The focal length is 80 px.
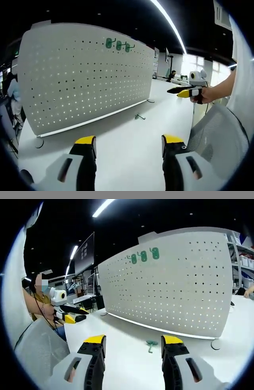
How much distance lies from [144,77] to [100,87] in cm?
29.7

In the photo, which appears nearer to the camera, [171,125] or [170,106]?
[171,125]

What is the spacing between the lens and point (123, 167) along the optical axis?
159 mm

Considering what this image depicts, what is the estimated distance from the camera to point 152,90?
92.0 cm

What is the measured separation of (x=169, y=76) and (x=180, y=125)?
2.140 m

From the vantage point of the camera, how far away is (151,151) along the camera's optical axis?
212 mm

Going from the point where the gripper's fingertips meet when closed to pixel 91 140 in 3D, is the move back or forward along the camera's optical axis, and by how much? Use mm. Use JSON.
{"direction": "back", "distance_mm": 34}

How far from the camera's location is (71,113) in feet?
0.810

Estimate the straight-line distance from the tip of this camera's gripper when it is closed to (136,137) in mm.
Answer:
176

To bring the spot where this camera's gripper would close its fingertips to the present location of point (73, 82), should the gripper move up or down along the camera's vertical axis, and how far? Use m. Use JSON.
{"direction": "up", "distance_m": 0.097}

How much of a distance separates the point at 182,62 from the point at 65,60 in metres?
6.116

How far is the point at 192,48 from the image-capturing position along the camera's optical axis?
3.132 m

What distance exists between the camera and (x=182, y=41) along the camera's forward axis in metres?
2.684

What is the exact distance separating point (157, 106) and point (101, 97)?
363 millimetres

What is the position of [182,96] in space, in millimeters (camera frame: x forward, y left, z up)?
(246, -185, 3)

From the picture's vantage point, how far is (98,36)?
8.97 inches

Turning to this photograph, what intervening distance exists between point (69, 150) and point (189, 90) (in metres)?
0.445

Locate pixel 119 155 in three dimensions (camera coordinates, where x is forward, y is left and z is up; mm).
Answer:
(197, 26, -163)

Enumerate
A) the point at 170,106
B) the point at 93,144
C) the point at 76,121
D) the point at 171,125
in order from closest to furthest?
the point at 93,144
the point at 76,121
the point at 171,125
the point at 170,106

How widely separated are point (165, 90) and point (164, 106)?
523mm

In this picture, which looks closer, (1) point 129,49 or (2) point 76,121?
(2) point 76,121

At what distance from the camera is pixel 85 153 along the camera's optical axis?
6.1 centimetres

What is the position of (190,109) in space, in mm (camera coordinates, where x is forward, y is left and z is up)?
(500, -465, -95)

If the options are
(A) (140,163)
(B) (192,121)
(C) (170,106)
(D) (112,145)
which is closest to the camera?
(A) (140,163)

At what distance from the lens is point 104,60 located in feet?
0.932

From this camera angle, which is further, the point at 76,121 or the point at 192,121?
the point at 192,121

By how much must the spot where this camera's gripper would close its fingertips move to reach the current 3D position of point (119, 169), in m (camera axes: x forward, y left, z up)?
(0.028, 0.021, -0.129)
